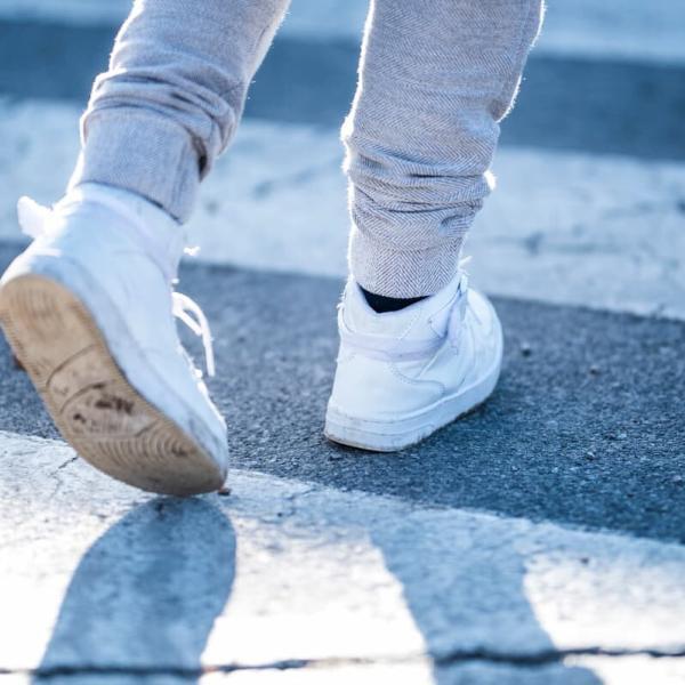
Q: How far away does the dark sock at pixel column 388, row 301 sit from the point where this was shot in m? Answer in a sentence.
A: The range from the camera to the dark sock at pixel column 388, row 301 is 1.67 metres.
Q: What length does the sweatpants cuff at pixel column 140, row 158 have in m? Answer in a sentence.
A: The overall length of the sweatpants cuff at pixel column 140, row 158 works out to 0.10 metres.
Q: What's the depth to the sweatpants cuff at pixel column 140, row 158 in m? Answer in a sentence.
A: The picture puts the sweatpants cuff at pixel column 140, row 158 at a depth of 1.48 metres.
